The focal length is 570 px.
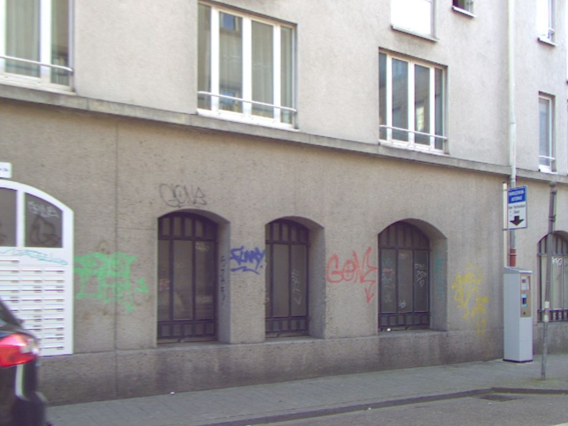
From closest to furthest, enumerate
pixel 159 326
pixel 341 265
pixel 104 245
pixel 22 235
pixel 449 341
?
pixel 22 235
pixel 104 245
pixel 159 326
pixel 341 265
pixel 449 341

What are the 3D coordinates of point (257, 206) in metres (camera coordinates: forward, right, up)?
(8.27, -0.40, 0.09)

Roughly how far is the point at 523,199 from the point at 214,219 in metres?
5.85

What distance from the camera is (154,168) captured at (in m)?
7.34

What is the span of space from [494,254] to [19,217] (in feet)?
28.9

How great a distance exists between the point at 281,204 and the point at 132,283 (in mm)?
2643

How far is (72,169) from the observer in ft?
22.1

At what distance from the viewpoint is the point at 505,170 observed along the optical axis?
37.9 feet

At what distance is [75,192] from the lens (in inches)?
264

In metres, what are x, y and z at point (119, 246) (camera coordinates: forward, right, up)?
(6.98, -2.10, -0.40)

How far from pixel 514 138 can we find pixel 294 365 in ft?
22.3

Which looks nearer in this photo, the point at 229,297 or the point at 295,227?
the point at 229,297

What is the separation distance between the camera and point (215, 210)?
7836 millimetres

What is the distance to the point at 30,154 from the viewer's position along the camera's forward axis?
21.0 feet

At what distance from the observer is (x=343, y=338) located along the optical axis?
29.6 ft

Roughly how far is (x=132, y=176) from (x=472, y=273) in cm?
686

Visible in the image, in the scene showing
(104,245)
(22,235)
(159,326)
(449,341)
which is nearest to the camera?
(22,235)

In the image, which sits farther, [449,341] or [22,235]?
[449,341]

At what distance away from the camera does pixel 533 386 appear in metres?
8.64

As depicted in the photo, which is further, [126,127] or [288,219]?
[288,219]

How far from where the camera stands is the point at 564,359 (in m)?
10.5

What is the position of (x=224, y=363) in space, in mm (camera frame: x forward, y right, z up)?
(7668, -837, -1999)

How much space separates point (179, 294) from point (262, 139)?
8.82 feet
